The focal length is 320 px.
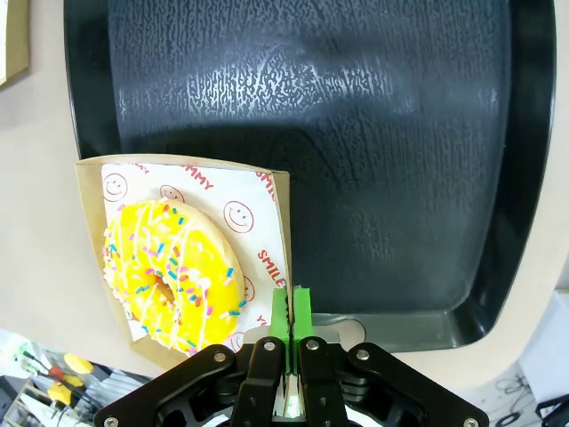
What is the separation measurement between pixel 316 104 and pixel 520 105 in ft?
0.413

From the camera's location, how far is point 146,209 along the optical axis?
15.1cm

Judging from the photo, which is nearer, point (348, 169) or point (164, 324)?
point (164, 324)

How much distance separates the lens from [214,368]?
0.091 metres

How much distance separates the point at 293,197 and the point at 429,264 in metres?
0.107

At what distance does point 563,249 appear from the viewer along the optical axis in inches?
7.86

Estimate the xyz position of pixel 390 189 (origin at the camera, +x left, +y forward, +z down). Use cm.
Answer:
(-6.2, 18.9, -1.9)

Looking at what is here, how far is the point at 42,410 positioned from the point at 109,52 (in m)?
1.118

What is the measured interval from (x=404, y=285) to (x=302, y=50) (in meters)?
0.170

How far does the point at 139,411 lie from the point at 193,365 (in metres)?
0.025

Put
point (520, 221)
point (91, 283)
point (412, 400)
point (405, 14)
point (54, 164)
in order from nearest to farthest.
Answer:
point (412, 400), point (405, 14), point (520, 221), point (54, 164), point (91, 283)

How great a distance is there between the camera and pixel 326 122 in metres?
0.174

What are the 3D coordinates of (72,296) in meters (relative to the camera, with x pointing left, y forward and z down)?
(0.222, 0.273, 0.077)

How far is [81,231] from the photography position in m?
0.233

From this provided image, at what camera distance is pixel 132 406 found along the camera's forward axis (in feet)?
0.234

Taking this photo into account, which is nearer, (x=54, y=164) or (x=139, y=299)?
(x=139, y=299)

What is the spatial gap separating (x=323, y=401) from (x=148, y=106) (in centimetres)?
18.3

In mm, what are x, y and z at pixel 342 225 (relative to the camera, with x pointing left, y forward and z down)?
(-34, 202, 3)

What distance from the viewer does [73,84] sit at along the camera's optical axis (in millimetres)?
152

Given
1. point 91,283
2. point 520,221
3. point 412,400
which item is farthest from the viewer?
point 91,283

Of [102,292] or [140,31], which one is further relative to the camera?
[102,292]

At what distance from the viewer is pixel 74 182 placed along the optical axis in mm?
213

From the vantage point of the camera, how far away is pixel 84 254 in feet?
0.803
